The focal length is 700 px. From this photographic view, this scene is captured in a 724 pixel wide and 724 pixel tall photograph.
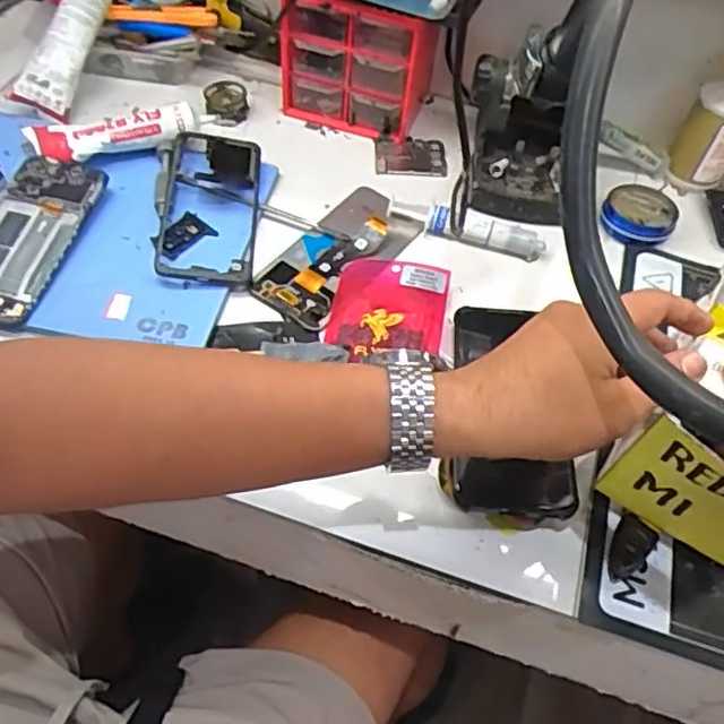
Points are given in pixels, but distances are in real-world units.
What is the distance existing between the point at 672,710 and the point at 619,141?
0.453m

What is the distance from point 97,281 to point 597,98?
1.253 ft

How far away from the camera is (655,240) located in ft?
1.925

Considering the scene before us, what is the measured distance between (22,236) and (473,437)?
413 mm

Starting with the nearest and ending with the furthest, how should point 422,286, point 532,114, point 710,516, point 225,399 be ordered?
point 225,399, point 710,516, point 422,286, point 532,114

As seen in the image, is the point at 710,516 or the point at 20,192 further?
the point at 20,192

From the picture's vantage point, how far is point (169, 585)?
3.528 feet

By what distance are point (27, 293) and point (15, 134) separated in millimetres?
200

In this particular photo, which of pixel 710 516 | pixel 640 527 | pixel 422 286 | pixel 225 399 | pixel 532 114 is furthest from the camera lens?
pixel 532 114

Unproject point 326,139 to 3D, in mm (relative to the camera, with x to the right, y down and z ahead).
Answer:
(-33, -209, 654)

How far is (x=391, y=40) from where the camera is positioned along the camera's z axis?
2.223 feet

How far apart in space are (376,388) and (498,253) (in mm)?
279

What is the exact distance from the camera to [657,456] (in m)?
0.380

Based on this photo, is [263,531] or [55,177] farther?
[55,177]

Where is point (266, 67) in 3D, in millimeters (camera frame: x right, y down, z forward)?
(-97, -298, 704)

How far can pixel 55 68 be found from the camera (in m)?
0.644

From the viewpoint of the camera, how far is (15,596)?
58.5 cm

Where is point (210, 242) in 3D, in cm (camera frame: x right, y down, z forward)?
(-12.1, -9.6, 56.0)

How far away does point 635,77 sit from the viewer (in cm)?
60.8

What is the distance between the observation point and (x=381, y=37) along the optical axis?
0.667 meters

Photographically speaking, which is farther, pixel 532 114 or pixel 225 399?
pixel 532 114

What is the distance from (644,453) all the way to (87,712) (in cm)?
43.6

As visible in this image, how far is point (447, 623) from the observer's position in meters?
0.487
